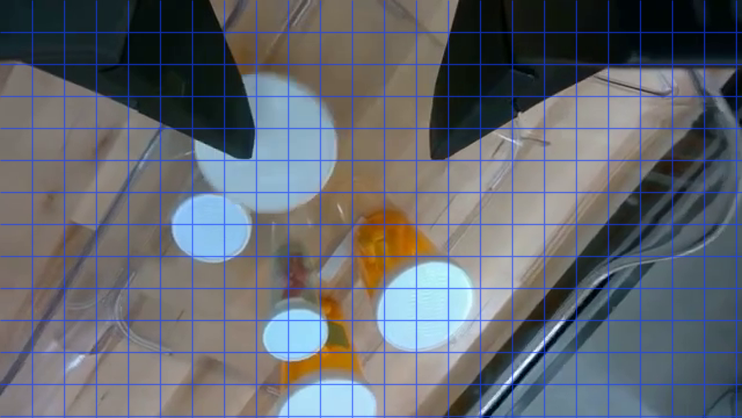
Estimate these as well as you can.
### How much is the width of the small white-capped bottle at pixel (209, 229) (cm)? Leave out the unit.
2.7

